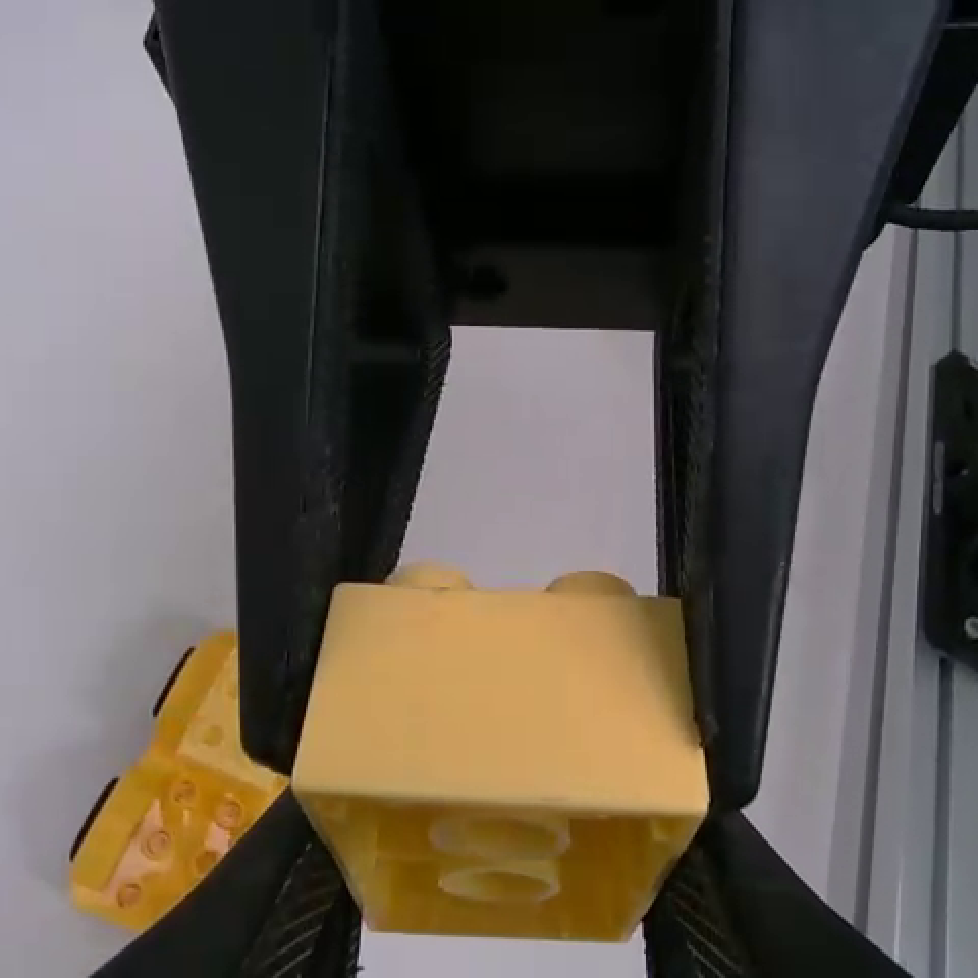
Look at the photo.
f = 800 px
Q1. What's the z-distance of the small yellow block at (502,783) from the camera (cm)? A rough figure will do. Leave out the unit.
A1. 6

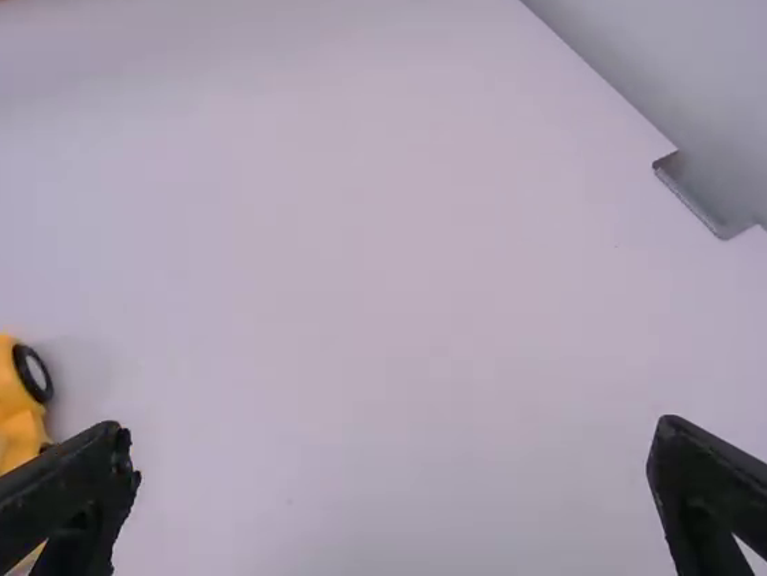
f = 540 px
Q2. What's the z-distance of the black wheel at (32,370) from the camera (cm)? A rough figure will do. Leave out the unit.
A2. 23

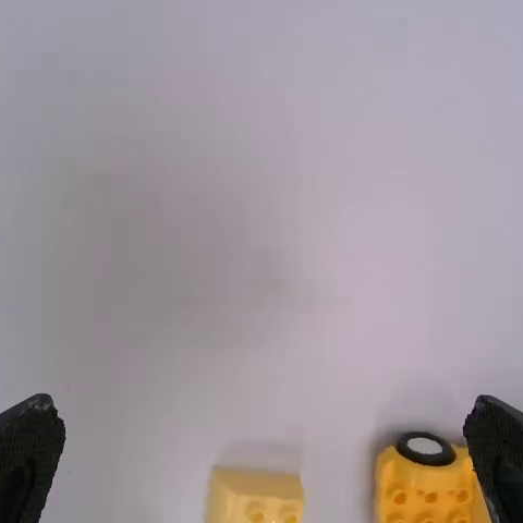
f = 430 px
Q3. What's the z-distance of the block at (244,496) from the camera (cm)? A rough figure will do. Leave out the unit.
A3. 21

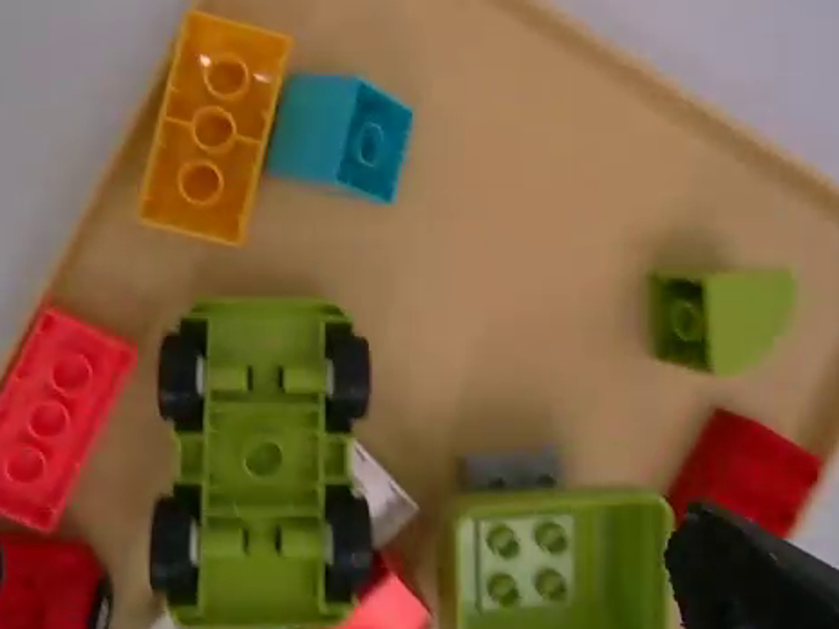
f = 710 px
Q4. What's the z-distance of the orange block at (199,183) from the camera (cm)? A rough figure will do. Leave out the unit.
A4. 21

